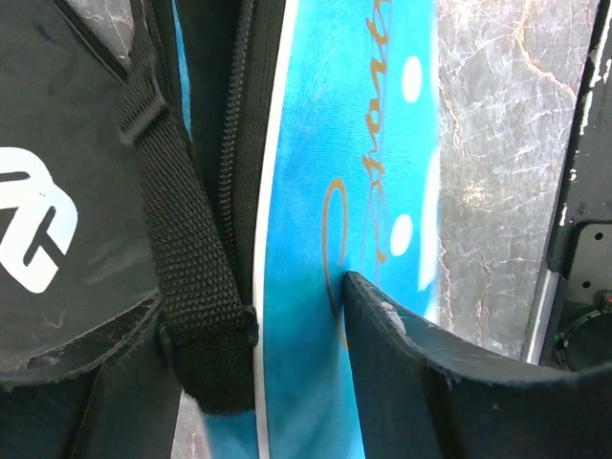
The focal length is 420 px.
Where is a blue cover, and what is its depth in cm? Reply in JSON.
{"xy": [349, 182], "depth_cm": 13.5}
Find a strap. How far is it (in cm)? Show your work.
Pixel: (208, 327)
Opposite edges: (150, 38), (223, 413)
Size in pixels = sqrt((223 - 150)^2 + (413 - 38)^2) = 382 px
Real size: about 9.6 cm
Distance from the camera = focal length * real size / size in pixels = 420 * 9.6 / 382 = 10.6 cm
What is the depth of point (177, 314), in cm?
9.9
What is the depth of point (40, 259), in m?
0.293
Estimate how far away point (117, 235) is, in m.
0.298
